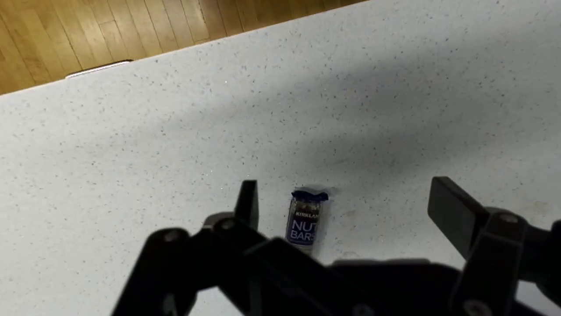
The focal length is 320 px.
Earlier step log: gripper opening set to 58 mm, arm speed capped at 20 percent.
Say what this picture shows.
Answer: A wrist or gripper camera view of a packaged nut bar on a white speckled surface, with black gripper fingers in the foreground.
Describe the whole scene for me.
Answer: The camera looks down at a white speckled surface with a single wrapped nut bar lying on it. Black gripper parts cover much of the bottom of the view, with a finger on either side of the bar. Wood flooring shows past the surface's edge at the top left, and a soft shadow falls across the surface.
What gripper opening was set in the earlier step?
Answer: The gripper opening was set to 58 mm.
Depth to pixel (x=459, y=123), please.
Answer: 35.2 centimetres
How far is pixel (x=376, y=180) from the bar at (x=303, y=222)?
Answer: 9.8 centimetres
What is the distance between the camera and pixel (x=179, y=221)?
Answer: 37.7 centimetres
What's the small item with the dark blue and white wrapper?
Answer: It's a wrapped Kirkland nut bar.
